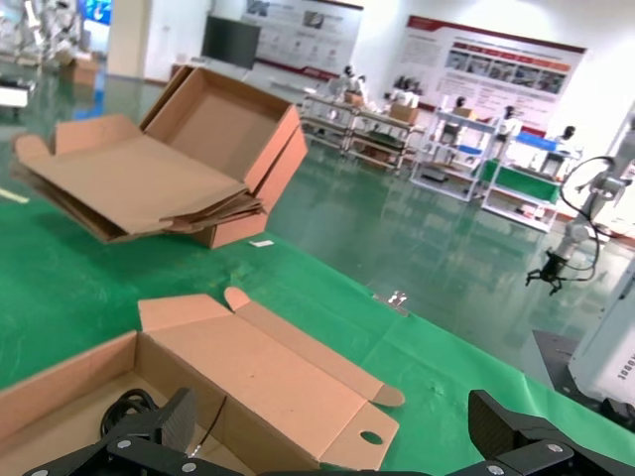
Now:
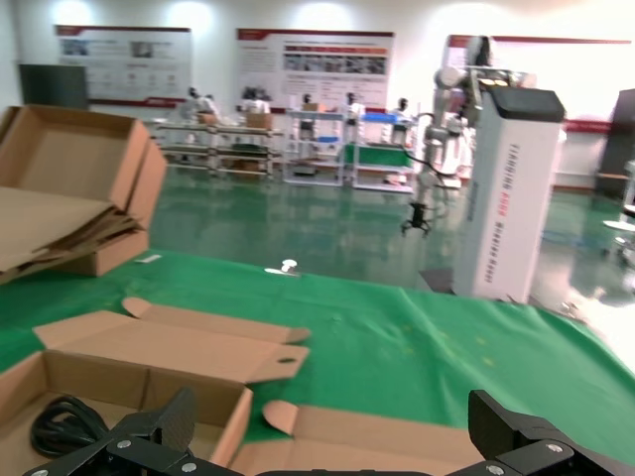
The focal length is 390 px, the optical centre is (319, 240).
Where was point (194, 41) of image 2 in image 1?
[364, 20]
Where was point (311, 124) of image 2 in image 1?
[456, 129]
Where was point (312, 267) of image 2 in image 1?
[410, 277]
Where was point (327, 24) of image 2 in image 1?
[509, 27]
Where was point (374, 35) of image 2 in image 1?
[561, 48]
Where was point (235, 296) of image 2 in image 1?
[334, 318]
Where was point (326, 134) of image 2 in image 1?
[470, 144]
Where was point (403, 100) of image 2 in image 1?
[570, 128]
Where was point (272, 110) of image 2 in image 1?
[420, 105]
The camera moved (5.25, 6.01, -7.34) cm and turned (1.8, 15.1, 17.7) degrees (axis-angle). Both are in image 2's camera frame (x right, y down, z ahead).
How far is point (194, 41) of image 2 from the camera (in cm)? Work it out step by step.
Match in image 1: (364, 20)
Lens distortion: small
Corrected for the turn = (364, 20) rotated by (-1.8, -15.1, -17.7) degrees = (194, 43)
Parallax in y = 43 - 41 = 2 px, too small to triangulate
Depth by eye ≈ 586.6 cm
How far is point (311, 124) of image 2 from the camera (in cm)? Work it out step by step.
Match in image 1: (456, 129)
Lens distortion: small
Corrected for the turn = (456, 129) rotated by (-1.8, -15.1, -17.7) degrees = (313, 127)
Parallax in y = 127 - 124 = 3 px, too small to triangulate
Depth by eye ≈ 567.6 cm
